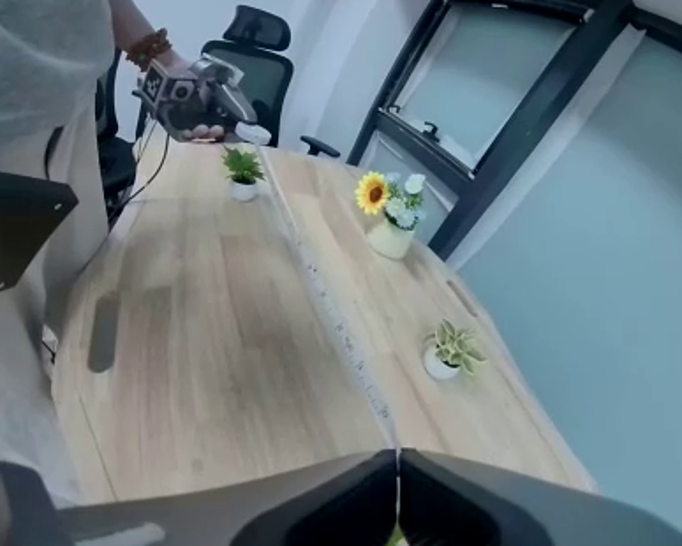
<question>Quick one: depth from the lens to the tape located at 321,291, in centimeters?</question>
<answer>Approx. 44.9 cm</answer>
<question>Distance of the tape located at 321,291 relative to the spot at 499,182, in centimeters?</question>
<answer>Approx. 76.5 cm</answer>
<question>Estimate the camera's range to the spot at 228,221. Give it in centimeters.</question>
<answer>Approx. 50.9 cm</answer>
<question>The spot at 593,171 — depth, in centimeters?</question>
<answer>Approx. 58.2 cm</answer>
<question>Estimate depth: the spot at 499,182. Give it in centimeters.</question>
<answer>Approx. 81.6 cm</answer>
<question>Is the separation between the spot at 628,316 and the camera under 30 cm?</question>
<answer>Nope</answer>
